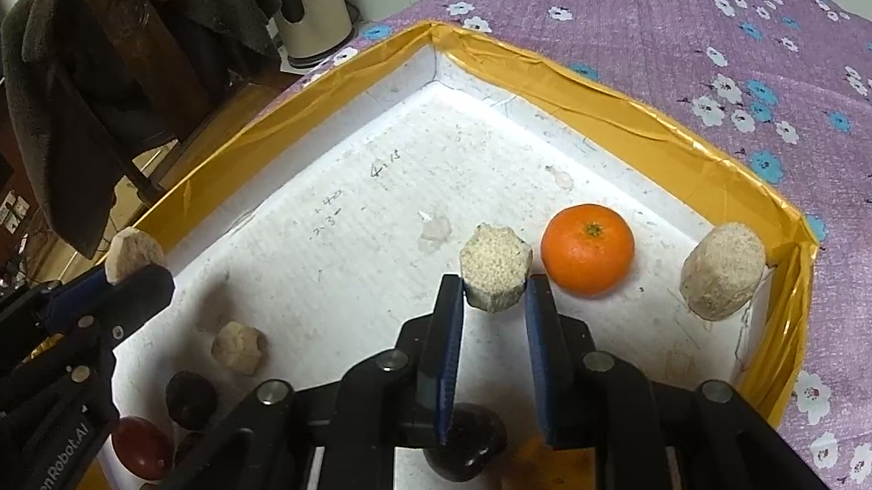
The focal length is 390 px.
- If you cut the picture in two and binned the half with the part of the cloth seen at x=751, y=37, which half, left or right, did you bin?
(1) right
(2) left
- 1
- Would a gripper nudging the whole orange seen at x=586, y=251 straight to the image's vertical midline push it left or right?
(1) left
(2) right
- 1
